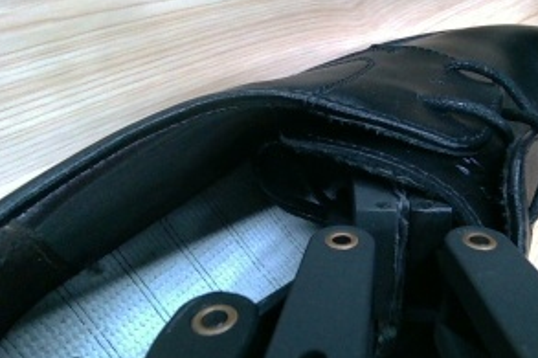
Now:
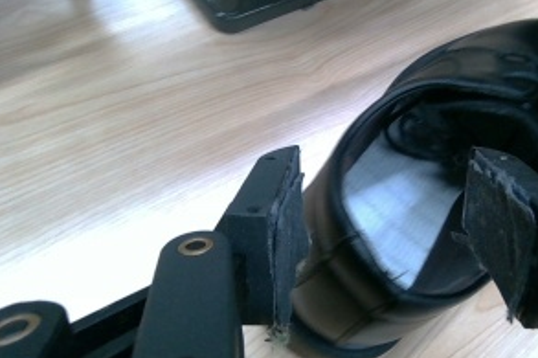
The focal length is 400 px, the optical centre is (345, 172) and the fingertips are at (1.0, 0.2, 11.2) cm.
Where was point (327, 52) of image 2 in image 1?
out of view
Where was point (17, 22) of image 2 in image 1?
out of view
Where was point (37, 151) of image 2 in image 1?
[12, 76]
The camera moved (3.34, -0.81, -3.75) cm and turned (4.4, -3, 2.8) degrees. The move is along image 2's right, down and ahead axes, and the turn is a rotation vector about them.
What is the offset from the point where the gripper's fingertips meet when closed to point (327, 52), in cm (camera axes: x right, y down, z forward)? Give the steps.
In image 1: out of view, so can't triangulate
Estimated depth ≈ 27.4 cm
Right of the camera = (x - centre x) × depth / focal length = (327 - 345) × 27.4 / 400 = -1.2 cm
Down from the camera = (y - centre y) × depth / focal length = (52 - 172) × 27.4 / 400 = -8.2 cm
Offset = (right, down, depth) - fingertips = (-1.2, -8.2, 27.4) - (1.0, 0.2, 11.2) = (-2.2, -8.4, 16.2) cm
Between the fingers? no
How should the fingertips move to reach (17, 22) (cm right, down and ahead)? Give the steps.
In image 1: out of view, so can't triangulate
Estimated depth ≈ 22.2 cm
Right of the camera ≈ -18.4 cm
Down from the camera ≈ -8.4 cm
Offset = (right, down, depth) - fingertips = (-18.4, -8.4, 22.2) - (1.0, 0.2, 11.2) = (-19.4, -8.6, 11.0) cm
Between the fingers? no
